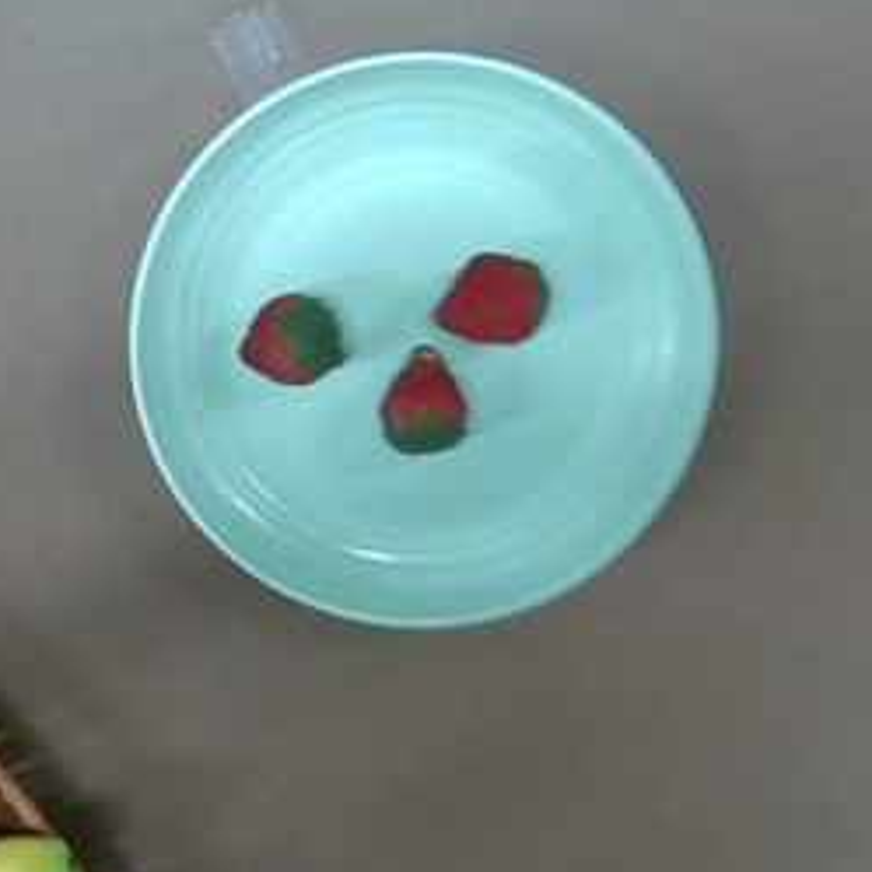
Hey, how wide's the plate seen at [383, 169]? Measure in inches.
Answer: 7.8 inches
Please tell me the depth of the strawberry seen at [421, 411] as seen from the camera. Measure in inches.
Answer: 18.1 inches
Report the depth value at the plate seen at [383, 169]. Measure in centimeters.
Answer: 46.3 centimeters
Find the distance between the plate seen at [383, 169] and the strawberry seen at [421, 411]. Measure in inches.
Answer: 3.3 inches
